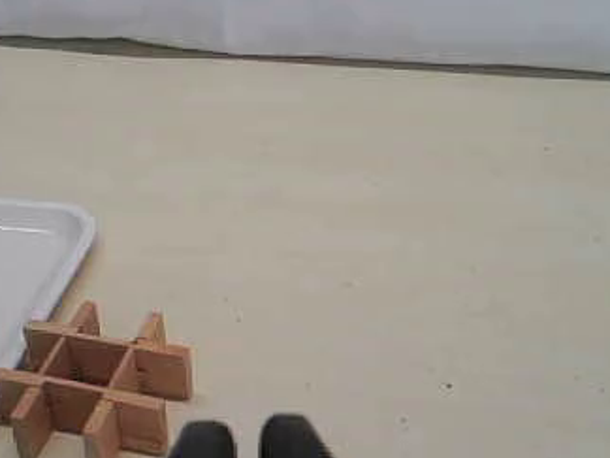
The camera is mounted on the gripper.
Does the surface at (595,66) fall at a range of less than 110cm from the camera? Write 1 for yes and 0 for no. -> 1
Tell me: the surface at (238,274) or the puzzle at pixel (91,391), which is nearer the camera? -> The puzzle at pixel (91,391).
Find the depth of the surface at (349,323). -> Roughly 41.9cm.
